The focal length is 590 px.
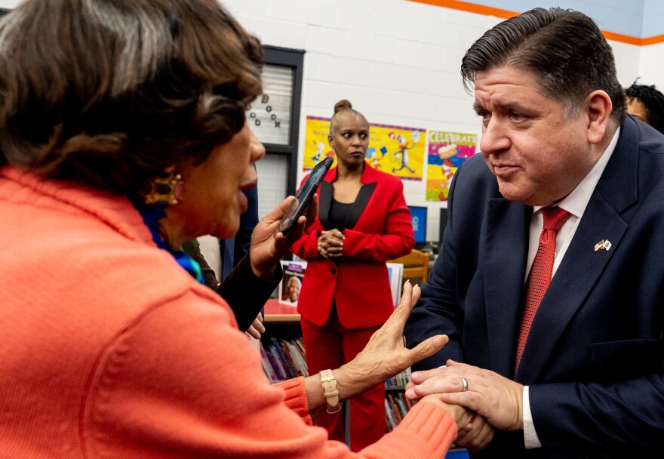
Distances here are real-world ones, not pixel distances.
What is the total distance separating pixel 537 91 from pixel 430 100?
11.8ft

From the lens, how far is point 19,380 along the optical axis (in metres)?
0.65

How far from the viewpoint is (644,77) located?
220 inches

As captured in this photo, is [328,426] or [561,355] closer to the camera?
[561,355]

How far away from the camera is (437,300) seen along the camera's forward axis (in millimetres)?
1613

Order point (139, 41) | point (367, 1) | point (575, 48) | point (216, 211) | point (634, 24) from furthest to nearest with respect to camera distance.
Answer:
point (634, 24) > point (367, 1) > point (575, 48) > point (216, 211) > point (139, 41)

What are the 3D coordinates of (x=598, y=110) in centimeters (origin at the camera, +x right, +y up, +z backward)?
(58, 26, -128)

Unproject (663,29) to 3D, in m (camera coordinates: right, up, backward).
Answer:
(3.03, 1.83, -5.39)

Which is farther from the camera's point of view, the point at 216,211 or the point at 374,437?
the point at 374,437

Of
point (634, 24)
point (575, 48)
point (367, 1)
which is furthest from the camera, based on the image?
point (634, 24)

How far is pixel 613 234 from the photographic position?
1.24 metres

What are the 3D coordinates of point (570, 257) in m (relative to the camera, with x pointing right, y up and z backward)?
(0.52, -0.06, -1.28)

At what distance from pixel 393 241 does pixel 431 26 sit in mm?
2377

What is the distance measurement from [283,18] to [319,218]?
6.17 feet

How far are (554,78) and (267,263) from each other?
814 millimetres

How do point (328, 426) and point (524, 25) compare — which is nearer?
point (524, 25)

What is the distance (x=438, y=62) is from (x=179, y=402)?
4.45 meters

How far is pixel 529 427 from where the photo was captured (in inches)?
49.3

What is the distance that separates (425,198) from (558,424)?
12.0 feet

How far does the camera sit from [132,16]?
729mm

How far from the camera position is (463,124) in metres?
4.89

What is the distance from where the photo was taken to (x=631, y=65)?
5.59m

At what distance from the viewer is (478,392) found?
4.16 ft
